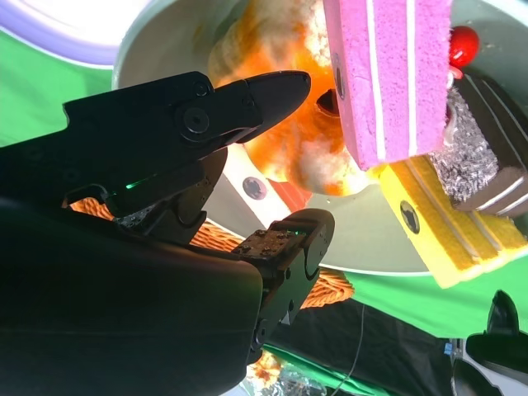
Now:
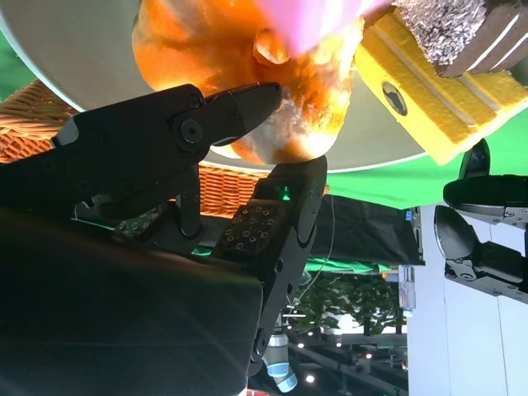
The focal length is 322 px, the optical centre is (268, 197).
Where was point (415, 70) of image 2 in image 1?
[432, 198]
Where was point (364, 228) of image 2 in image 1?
[395, 351]
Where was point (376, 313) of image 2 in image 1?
out of view
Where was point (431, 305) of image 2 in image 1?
out of view
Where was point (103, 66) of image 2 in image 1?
hidden
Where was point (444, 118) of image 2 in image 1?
[452, 245]
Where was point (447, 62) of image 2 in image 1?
[461, 198]
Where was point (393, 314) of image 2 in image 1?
out of view
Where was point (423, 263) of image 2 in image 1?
out of view
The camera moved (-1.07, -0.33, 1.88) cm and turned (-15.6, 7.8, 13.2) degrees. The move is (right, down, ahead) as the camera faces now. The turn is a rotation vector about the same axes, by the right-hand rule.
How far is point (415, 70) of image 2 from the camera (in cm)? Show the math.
Same point in image 1: (432, 198)
Lens distortion: small
Without the rotation = (432, 198) rotated by (15.6, -7.8, -13.2) degrees = (373, 78)
Shift in x = 373 − 415 = -42 px
Pixels from centre = 373 − 268 = 105 px
Depth = (focal length × move right − pixels from centre × move ahead) / shift = (322 × (-1.07) − 105 × 1.88) / (-42) = (-344.54 − 197.4) / (-42) = -541.94 / (-42) = 12.9 cm
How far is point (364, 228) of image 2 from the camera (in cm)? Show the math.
Same point in image 1: (395, 351)
Lens distortion: small
Without the rotation = (395, 351) rotated by (15.6, -7.8, -13.2) degrees = (358, 226)
Shift in x = 358 − 364 = -6 px, too small to triangulate
Depth by eye ≈ 101.5 cm
